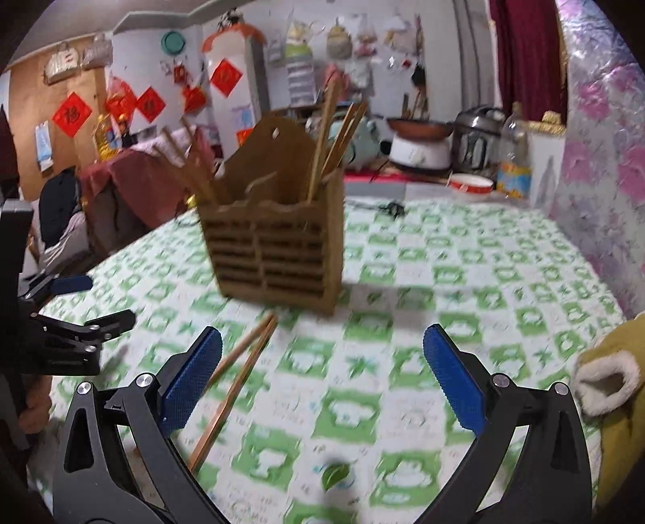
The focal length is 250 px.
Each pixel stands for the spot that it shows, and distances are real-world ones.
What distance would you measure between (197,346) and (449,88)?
2325 mm

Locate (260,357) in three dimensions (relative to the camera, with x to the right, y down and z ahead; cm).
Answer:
(-5.6, 8.9, 20.6)

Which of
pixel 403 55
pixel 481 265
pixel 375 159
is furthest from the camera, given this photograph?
pixel 403 55

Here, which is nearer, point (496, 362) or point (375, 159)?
point (496, 362)

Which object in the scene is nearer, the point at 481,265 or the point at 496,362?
the point at 496,362

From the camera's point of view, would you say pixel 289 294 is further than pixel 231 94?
No

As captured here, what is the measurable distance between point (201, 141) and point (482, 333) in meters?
2.097

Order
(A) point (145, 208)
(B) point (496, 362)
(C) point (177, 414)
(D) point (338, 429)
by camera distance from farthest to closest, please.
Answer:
(A) point (145, 208) → (B) point (496, 362) → (D) point (338, 429) → (C) point (177, 414)

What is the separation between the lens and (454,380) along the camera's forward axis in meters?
0.077

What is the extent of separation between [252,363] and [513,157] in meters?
0.732

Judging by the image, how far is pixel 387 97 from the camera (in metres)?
1.908

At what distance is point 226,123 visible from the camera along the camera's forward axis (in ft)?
7.258

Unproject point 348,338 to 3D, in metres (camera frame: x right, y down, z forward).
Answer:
(0.024, 0.074, 0.220)

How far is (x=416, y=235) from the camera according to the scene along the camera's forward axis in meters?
0.393

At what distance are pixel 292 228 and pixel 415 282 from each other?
16.3 cm

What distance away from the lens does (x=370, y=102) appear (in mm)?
1988

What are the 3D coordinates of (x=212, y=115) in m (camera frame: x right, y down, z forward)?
(-1.329, -1.721, 2.403)

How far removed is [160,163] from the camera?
4.392 feet

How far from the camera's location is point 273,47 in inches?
71.74

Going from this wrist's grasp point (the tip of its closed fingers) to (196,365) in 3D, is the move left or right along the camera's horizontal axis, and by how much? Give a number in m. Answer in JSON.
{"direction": "left", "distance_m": 0.051}

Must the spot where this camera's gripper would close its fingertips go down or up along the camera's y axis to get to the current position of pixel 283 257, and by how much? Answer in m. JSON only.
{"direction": "up", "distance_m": 0.037}

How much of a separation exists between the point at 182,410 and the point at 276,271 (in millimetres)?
184

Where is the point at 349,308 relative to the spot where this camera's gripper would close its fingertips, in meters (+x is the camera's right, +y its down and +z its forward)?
(0.027, 0.016, 0.129)

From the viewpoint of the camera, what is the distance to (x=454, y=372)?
78 millimetres

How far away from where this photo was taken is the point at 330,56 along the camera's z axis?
1.762m

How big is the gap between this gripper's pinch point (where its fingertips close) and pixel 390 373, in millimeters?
93

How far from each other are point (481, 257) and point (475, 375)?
1.004 feet
